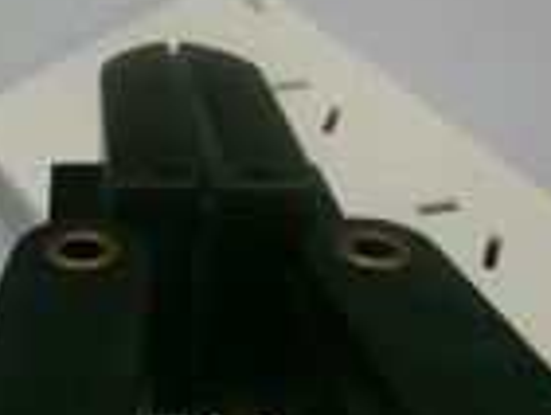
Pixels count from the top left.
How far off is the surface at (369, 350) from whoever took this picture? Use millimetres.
roughly 69 mm
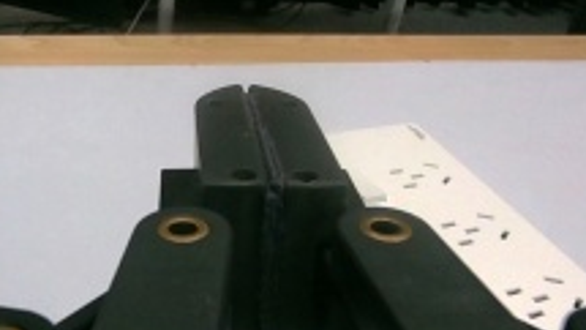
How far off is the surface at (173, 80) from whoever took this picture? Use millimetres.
roughly 435 mm
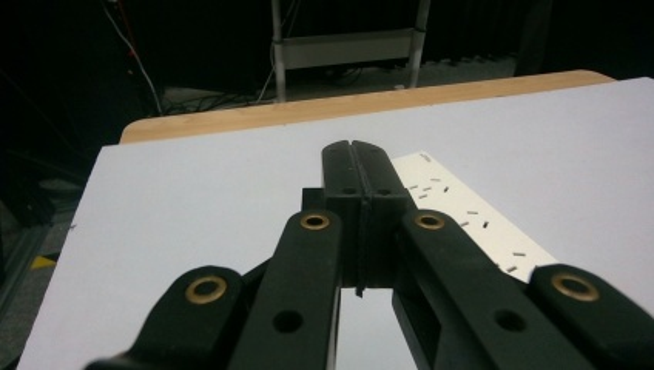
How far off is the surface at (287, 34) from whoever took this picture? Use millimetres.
roughly 1958 mm
